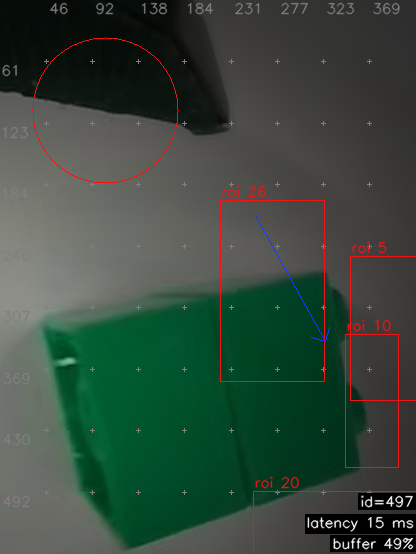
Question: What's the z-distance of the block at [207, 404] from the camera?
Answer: Roughly 0.106 m

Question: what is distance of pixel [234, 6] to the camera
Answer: Roughly 0.140 m

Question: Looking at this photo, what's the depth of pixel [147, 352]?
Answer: Roughly 0.104 m

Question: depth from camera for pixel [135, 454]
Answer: Roughly 0.102 m

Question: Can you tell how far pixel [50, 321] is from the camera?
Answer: Roughly 0.122 m

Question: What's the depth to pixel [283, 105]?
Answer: Roughly 0.142 m

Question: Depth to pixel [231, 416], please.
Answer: Roughly 0.107 m

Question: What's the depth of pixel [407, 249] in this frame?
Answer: Roughly 0.151 m

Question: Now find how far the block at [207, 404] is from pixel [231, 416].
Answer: Roughly 0.004 m

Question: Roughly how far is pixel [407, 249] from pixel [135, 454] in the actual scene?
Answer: Roughly 0.077 m

